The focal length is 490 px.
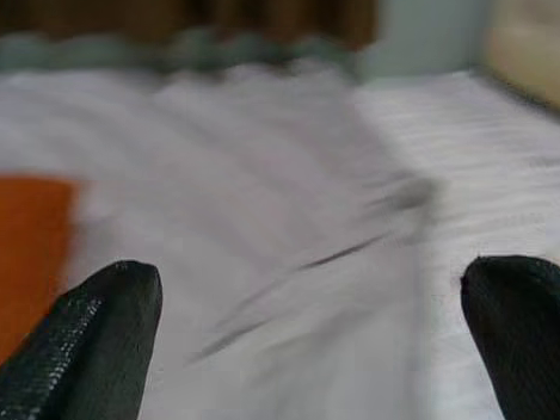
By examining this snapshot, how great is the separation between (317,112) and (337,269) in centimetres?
50.7

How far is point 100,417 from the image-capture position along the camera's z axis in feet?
0.22

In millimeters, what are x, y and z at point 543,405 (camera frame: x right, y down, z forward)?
(41, 30, 73)

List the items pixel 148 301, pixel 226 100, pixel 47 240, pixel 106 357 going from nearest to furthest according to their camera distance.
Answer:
1. pixel 106 357
2. pixel 148 301
3. pixel 47 240
4. pixel 226 100

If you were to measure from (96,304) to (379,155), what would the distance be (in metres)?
0.78

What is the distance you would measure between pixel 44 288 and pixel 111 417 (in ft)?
1.24

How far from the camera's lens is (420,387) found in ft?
1.46

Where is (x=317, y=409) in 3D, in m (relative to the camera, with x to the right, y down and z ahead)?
(0.028, 0.154, 0.366)

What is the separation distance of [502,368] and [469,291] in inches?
0.74

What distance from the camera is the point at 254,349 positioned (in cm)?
42.0

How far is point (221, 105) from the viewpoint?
950 millimetres

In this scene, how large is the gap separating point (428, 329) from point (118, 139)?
1.923 feet

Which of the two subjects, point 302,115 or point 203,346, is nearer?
point 203,346

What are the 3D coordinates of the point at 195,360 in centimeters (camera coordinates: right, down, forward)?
(-7.3, 13.0, 41.3)

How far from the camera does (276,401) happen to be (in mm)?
371

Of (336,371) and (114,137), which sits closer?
(336,371)

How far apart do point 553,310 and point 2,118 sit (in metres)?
0.96

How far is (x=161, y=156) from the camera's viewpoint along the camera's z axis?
0.79m

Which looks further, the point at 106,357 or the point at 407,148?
the point at 407,148

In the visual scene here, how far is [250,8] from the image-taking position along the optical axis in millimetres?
1015

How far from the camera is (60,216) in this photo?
19.68 inches

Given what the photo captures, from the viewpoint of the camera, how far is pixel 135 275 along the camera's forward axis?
90mm

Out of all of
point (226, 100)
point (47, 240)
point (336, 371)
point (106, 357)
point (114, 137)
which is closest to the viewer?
point (106, 357)
